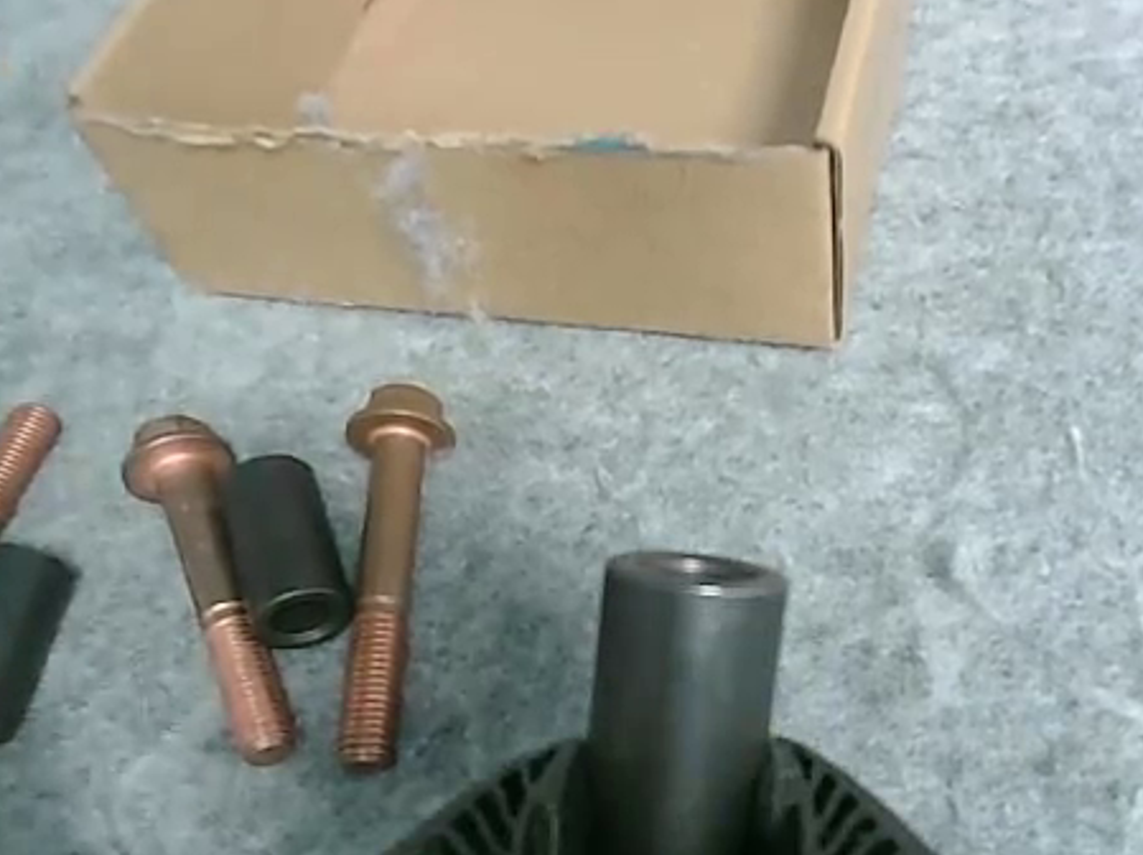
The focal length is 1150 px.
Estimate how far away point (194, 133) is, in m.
0.22
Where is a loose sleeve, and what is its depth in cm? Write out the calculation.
Pixel: (288, 545)
Edges: (256, 456), (310, 644)
Span in the image = √((310 − 256)² + (644 − 456)²) = 196 px
Actual span ≈ 3.8 cm
Depth = focal length × actual span / span in the image = 1150 × 3.8 / 196 = 22.3 cm
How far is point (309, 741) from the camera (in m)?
0.20
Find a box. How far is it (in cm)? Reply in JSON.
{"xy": [520, 227], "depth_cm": 21.7}
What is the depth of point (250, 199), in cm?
23.0
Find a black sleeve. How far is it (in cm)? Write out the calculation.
Pixel: (683, 708)
Edges: (588, 732), (766, 752)
Span in the image = √((766 − 588)² + (752 − 732)²) = 179 px
Actual span ≈ 1.9 cm
Depth = focal length × actual span / span in the image = 1150 × 1.9 / 179 = 12.2 cm
